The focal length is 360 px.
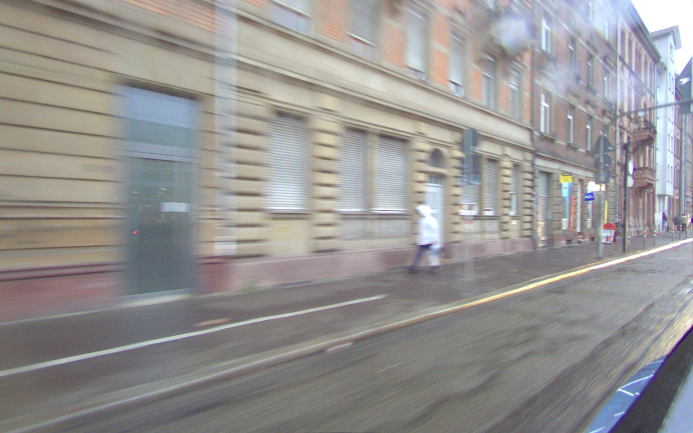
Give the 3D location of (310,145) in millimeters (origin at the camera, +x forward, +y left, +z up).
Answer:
(7756, 684, 1397)

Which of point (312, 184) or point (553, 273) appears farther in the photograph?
point (553, 273)

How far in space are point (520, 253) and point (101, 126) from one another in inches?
506

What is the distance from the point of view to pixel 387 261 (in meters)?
9.06

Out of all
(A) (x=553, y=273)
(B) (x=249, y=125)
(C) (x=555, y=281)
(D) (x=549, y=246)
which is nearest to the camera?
(B) (x=249, y=125)

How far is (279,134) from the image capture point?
293 inches

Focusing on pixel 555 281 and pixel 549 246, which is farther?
pixel 549 246

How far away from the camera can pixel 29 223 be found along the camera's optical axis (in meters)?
4.71

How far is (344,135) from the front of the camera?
28.0 feet

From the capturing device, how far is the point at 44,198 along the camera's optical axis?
15.8 feet

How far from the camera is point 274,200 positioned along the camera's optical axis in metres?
7.40

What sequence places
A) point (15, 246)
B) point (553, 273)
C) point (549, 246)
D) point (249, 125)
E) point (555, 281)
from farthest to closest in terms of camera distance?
point (549, 246) > point (553, 273) > point (555, 281) > point (249, 125) > point (15, 246)

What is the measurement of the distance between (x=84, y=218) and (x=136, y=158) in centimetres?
120

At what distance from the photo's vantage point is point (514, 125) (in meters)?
13.7

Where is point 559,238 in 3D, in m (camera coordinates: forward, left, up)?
(16.58, -10.10, -1.17)

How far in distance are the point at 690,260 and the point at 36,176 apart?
18045mm

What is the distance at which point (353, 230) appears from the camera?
855 centimetres

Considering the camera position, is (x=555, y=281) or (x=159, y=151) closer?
(x=159, y=151)

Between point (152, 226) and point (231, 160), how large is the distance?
66.9 inches

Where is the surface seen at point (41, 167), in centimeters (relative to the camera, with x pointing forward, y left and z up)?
(479, 402, 57)

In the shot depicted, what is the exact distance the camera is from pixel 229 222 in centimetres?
639

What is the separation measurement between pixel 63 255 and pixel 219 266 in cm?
221

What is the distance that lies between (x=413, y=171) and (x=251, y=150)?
490 cm
